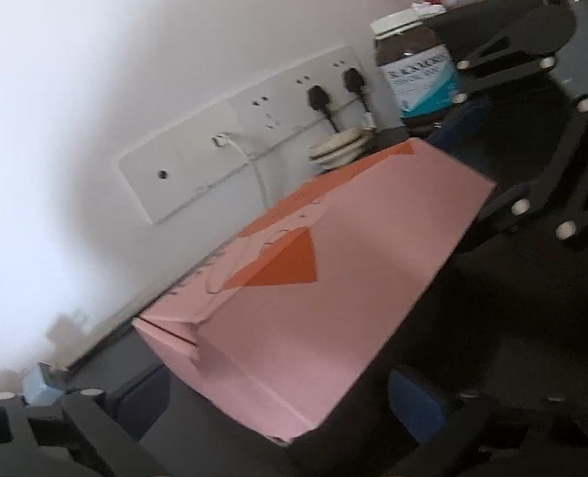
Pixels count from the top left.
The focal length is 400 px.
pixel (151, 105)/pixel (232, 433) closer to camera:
pixel (232, 433)
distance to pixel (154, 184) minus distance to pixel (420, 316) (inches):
9.7
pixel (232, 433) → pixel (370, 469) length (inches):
3.2
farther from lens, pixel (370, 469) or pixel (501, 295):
pixel (501, 295)
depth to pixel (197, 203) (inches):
18.9
